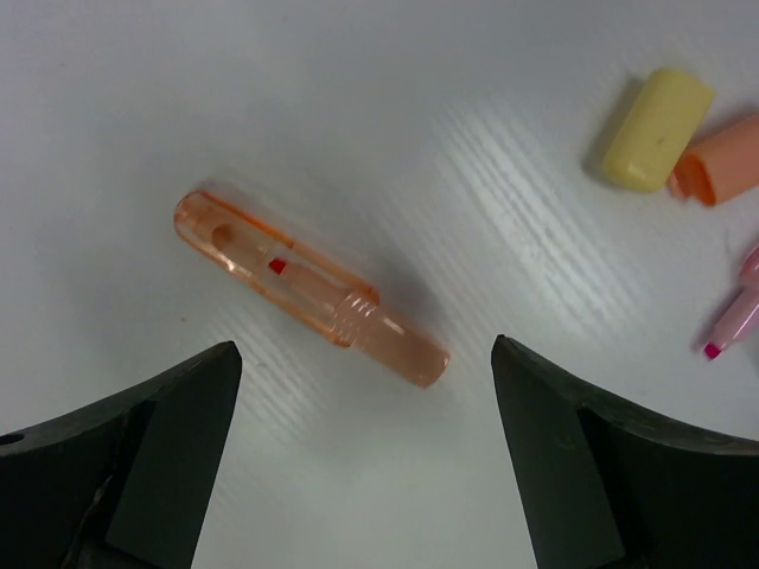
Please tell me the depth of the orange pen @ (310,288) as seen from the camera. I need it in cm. 18.1
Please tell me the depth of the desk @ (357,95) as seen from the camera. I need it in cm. 17.1
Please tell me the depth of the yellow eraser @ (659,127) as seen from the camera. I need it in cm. 16.0
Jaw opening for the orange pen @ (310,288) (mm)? 27
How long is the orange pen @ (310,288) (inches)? 4.7
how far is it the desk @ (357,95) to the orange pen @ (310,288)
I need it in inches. 2.9
